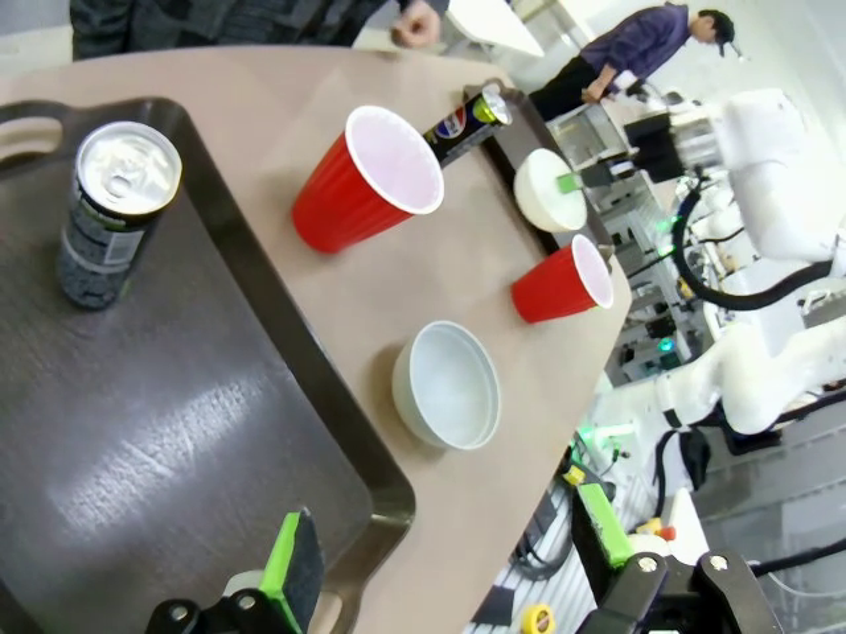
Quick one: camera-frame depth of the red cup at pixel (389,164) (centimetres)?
39.3 centimetres
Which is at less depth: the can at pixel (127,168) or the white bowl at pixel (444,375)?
the can
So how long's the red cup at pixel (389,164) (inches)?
4.7 inches
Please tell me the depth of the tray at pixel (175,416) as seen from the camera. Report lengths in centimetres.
26.2 centimetres
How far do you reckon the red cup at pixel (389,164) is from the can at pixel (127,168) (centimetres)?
25.0 centimetres
